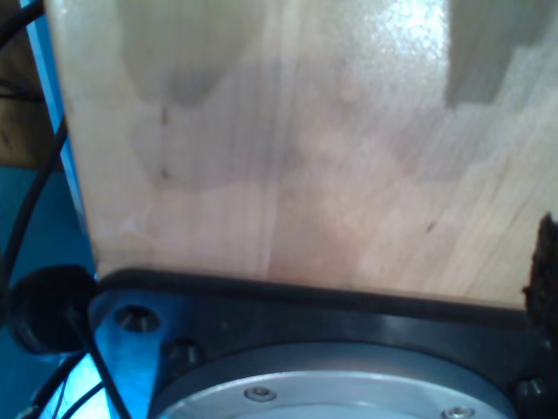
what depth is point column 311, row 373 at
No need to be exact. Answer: approximately 13 cm
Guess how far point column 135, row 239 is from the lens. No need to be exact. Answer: approximately 13 cm
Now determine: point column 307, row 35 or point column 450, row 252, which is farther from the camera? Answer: point column 450, row 252
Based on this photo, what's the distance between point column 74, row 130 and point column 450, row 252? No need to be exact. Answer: approximately 9 cm
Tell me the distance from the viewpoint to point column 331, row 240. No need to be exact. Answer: approximately 13 cm
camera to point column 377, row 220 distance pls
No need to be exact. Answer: approximately 12 cm
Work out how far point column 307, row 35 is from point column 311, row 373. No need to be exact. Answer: approximately 8 cm
